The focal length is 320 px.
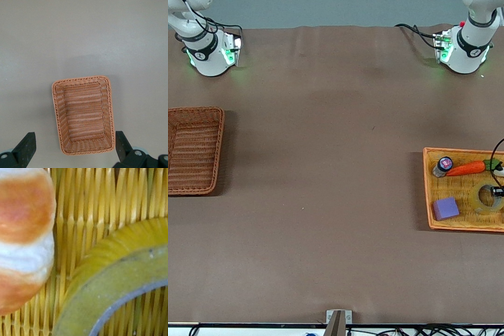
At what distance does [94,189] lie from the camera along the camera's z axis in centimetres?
16.7

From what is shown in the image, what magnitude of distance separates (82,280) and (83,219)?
0.05 m

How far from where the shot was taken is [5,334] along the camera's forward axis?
0.20 m

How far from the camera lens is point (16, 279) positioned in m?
0.14

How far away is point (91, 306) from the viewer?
13.1 centimetres

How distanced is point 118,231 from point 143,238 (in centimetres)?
3.0

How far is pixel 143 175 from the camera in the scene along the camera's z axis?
6.38 inches

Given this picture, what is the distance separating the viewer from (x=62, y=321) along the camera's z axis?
0.13 metres

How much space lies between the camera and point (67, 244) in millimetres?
176

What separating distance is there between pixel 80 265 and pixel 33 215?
46 mm

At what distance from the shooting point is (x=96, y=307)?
13.1 centimetres

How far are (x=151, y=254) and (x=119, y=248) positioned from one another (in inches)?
0.74

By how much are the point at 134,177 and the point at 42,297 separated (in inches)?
3.33

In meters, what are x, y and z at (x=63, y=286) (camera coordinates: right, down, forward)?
(-0.011, 0.019, 0.182)

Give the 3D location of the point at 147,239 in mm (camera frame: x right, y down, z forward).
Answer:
(27, -5, 134)

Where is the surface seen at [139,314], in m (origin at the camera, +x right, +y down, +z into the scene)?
(0.032, 0.036, 0.184)

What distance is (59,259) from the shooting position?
0.585 feet
